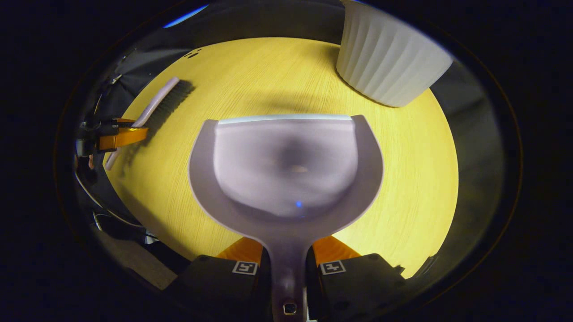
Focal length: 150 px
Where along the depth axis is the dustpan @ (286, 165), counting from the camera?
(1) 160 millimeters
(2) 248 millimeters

(1)

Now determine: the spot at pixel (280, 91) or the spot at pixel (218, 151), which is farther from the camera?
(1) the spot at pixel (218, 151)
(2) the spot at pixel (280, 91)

(2)

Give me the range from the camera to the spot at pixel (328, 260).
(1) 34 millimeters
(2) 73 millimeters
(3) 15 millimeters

(2)

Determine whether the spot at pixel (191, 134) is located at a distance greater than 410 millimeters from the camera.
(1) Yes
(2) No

(2)

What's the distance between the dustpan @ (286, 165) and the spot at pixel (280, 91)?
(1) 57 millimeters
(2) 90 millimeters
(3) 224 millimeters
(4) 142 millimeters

(4)

